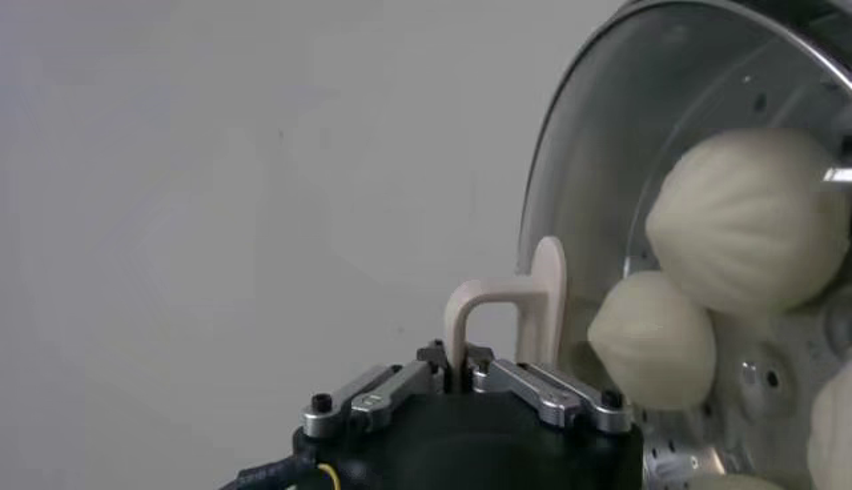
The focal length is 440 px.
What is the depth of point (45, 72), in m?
0.476
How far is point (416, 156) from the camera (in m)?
0.497
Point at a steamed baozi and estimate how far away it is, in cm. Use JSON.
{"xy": [747, 225], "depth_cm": 16.7}
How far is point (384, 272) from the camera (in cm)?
51.9
